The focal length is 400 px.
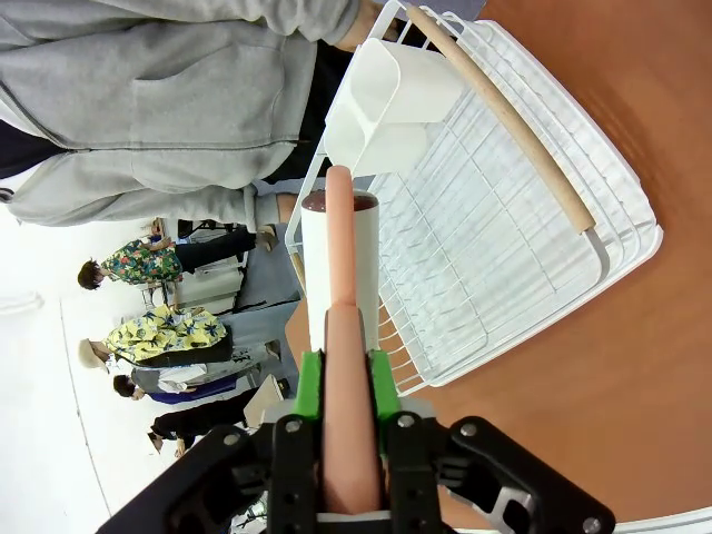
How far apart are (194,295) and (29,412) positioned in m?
2.85

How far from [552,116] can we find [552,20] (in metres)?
0.11

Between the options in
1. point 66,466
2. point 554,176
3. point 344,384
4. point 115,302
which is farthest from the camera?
point 115,302

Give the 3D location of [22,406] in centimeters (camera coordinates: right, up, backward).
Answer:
(-430.4, -170.3, -368.3)

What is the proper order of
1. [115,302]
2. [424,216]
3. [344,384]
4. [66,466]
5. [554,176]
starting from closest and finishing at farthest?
[344,384], [554,176], [424,216], [66,466], [115,302]

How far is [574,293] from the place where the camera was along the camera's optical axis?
0.38 metres

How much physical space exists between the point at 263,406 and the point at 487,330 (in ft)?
7.04

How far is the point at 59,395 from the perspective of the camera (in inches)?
159.84

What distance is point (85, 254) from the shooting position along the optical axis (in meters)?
4.36

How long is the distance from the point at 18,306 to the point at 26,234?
1.32 metres

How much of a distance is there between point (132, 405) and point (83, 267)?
250.6cm

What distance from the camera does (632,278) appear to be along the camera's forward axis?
32.0 centimetres

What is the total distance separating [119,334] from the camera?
2.11 metres

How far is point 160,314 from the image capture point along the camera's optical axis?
2327 millimetres

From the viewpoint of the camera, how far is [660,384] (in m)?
0.30

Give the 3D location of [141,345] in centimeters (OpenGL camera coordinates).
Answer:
(-128.5, -42.4, -215.0)

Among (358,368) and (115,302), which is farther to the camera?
(115,302)

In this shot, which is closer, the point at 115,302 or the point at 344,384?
the point at 344,384

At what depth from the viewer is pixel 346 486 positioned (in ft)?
0.32

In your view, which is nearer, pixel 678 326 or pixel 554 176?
pixel 554 176

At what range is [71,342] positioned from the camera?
4472 mm

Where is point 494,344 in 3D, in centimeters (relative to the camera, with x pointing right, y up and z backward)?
(17.5, -8.9, -48.8)

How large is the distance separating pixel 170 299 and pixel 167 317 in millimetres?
2698
